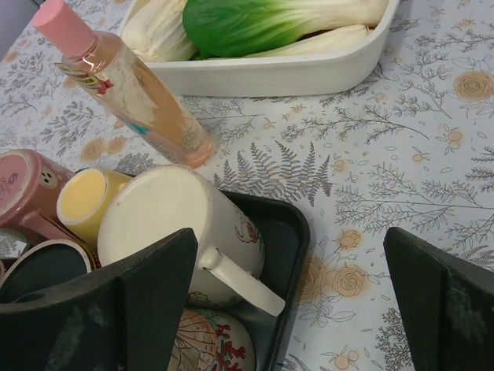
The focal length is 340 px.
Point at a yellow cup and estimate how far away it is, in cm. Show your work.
Position in the image: (88, 193)
Endpoints: (72, 231), (104, 168)
Apparent size = √((104 - 72)² + (231 - 168)²) = 71 px
Actual size ≈ 6.1 cm
Depth = focal length · actual size / apparent size = 340 · 6.1 / 71 = 29.2 cm
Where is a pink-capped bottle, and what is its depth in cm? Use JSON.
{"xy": [100, 63], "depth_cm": 27.5}
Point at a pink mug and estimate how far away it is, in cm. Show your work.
Position in the image: (20, 180)
Endpoints: (21, 149), (24, 241)
Apparent size = √((24 - 21)² + (241 - 149)²) = 92 px
Actual size ≈ 9.0 cm
Depth = focal length · actual size / apparent size = 340 · 9.0 / 92 = 33.3 cm
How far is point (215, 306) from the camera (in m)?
0.308
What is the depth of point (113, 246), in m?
0.258
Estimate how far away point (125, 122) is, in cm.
33.3
